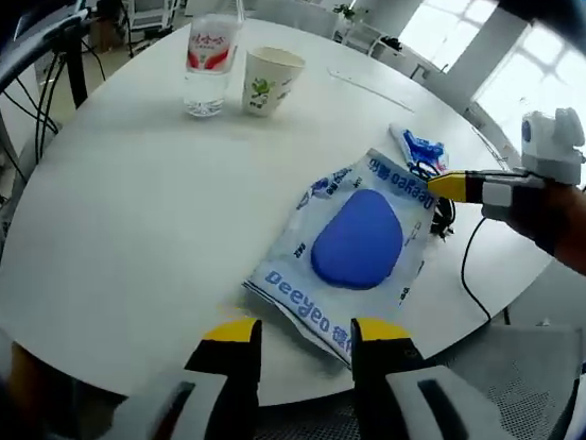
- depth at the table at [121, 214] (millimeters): 146
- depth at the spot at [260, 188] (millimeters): 204
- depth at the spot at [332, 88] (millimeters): 399
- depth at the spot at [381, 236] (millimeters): 200
